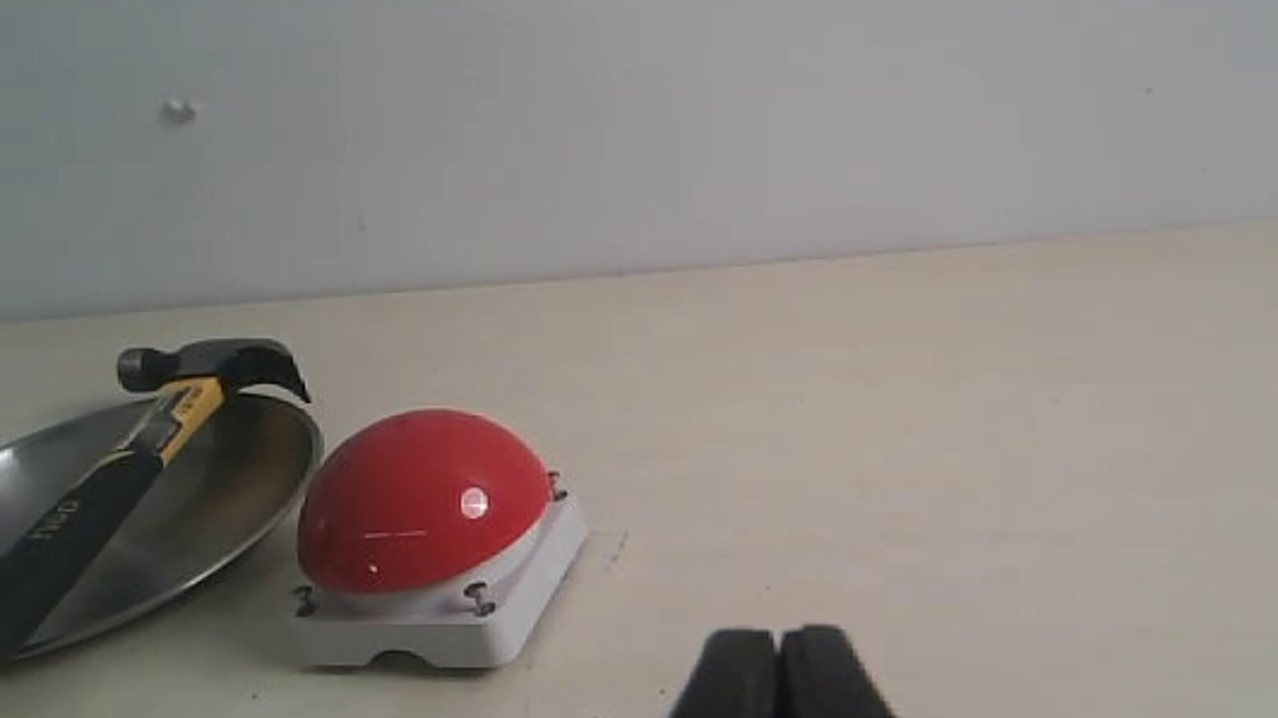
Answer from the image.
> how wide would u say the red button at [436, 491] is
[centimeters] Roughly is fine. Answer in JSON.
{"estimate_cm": 9}
